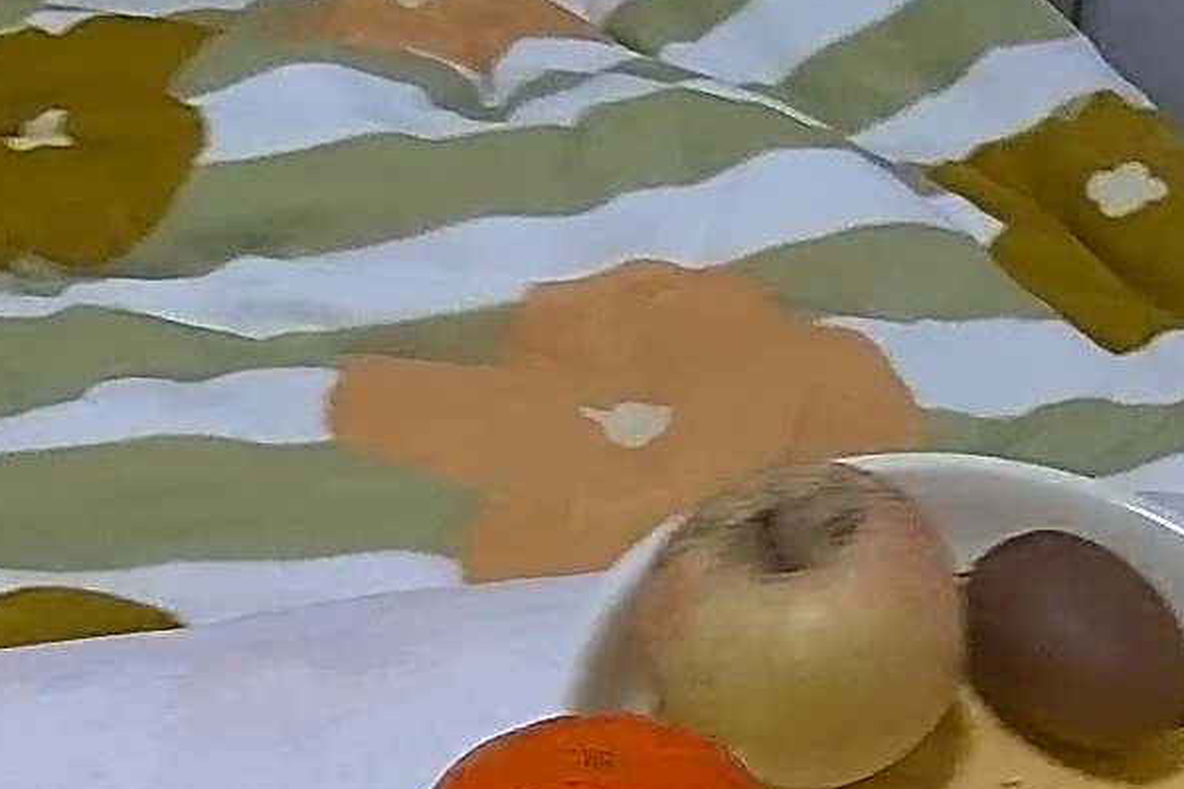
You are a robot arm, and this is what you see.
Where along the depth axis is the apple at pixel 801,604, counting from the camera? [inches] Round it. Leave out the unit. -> 12
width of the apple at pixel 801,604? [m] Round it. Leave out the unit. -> 0.07
